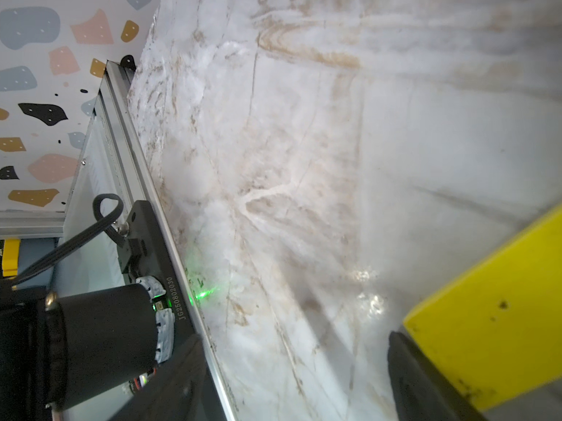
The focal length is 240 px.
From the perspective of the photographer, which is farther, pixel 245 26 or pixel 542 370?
pixel 245 26

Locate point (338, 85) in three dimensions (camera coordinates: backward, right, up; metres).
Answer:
(-0.114, 0.028, 0.056)

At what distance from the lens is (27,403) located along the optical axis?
0.14m

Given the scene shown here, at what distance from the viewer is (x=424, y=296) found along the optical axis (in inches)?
3.48

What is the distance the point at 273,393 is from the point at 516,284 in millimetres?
125

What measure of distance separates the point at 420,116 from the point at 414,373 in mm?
84

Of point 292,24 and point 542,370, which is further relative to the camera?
point 292,24

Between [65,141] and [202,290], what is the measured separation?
1.175ft

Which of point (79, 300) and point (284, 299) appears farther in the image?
point (79, 300)

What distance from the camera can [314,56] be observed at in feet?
0.40

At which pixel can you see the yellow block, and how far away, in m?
[539, 277], 0.061 m

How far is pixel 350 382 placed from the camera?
107mm

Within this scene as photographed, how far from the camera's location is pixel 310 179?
123 mm

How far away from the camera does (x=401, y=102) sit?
0.10 m

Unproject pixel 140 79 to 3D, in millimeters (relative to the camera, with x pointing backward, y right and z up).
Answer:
(-265, -146, 128)

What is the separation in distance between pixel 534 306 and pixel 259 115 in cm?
14.2

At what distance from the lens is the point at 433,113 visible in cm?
8.8

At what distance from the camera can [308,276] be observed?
0.402ft
